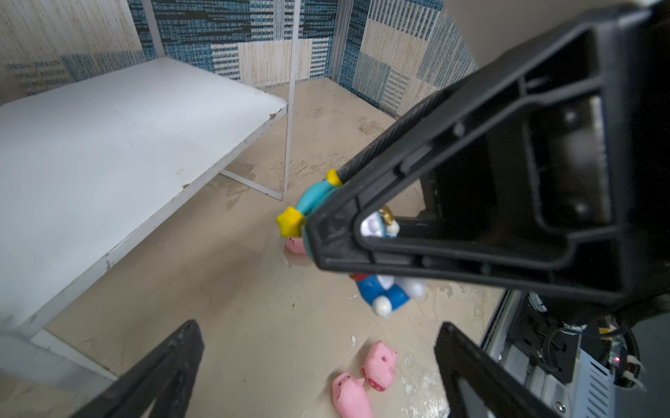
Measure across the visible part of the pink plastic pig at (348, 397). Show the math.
Real size ~ 3.2 cm
Edges: (333, 401), (365, 393)
Size in the image = sqrt((365 - 333)**2 + (401 - 393)**2) = 33 px
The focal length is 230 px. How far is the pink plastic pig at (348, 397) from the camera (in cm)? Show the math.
Distance = focal length * real size / size in the image = 230 * 3.2 / 33 = 22.3 cm
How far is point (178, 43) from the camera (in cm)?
51.9
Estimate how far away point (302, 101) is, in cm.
67.8
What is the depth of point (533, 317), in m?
0.33
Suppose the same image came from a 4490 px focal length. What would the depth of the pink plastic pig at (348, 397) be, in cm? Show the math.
Distance = focal length * real size / size in the image = 4490 * 3.2 / 33 = 435.4 cm
